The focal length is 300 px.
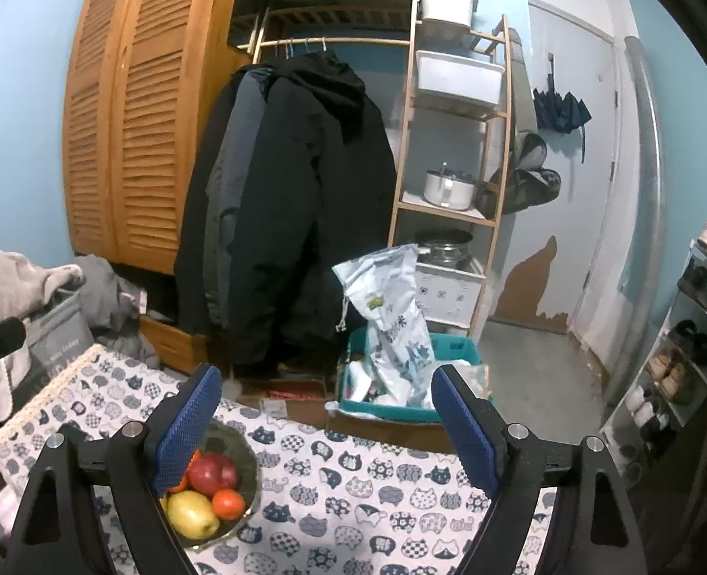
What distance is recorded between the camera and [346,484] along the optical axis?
1.299ft

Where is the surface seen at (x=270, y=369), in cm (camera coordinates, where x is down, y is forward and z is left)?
(27.1, 95.1, 27.1)

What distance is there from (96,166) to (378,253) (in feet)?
3.221

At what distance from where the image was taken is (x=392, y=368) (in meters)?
0.672

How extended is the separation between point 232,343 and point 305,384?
31.3 centimetres

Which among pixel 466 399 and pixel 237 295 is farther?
pixel 237 295

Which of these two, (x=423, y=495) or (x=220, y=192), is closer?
(x=423, y=495)

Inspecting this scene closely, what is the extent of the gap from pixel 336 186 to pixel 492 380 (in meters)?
1.097

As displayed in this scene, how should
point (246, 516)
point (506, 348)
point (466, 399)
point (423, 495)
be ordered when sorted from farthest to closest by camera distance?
point (506, 348) > point (423, 495) > point (246, 516) > point (466, 399)

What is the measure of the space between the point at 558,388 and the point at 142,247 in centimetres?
183.0

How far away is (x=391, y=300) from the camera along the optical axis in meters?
0.695

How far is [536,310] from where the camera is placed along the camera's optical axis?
1.629 m

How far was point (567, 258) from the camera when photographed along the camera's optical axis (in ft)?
4.798

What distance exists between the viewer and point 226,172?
58.6 cm

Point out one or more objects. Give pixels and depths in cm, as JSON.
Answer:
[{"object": "cat-print tablecloth", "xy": [365, 520], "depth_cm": 34.3}]

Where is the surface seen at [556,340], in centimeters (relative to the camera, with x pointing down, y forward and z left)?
(32.5, 156.0, -127.8)

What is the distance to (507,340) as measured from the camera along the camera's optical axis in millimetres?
1533

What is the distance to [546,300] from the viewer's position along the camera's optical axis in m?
1.595
